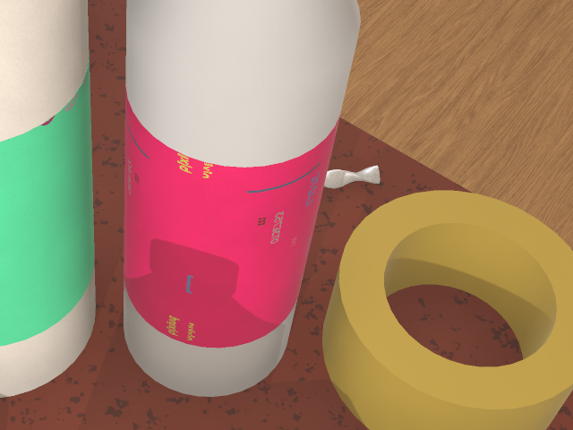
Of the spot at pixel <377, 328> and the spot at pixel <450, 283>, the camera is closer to the spot at pixel <377, 328>.
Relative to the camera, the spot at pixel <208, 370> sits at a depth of 439 mm.
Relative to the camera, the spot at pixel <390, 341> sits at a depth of 428 mm.
